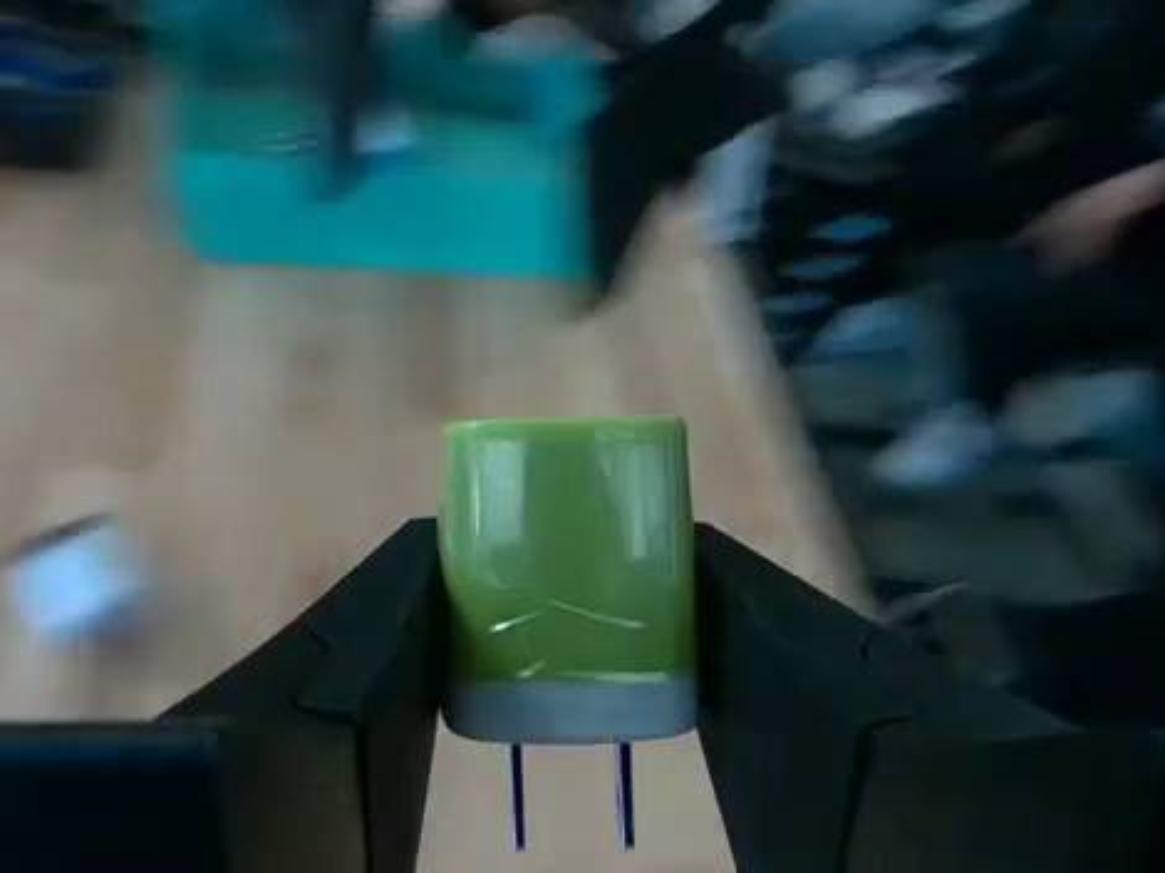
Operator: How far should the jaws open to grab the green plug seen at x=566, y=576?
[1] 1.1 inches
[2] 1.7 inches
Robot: [1] 1.1 inches
